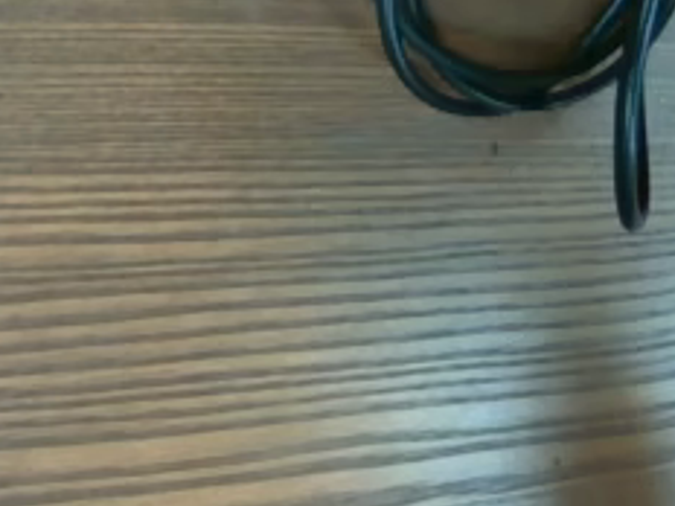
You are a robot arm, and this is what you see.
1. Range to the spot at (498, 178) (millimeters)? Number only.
334
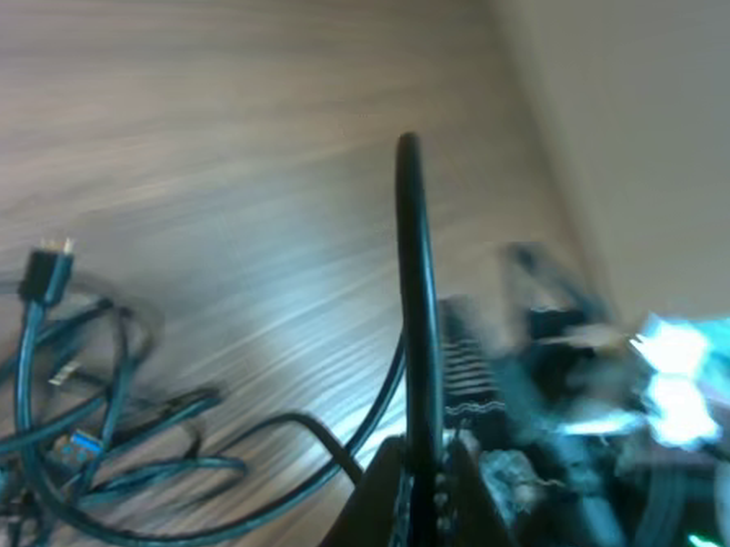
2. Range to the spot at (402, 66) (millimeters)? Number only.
562
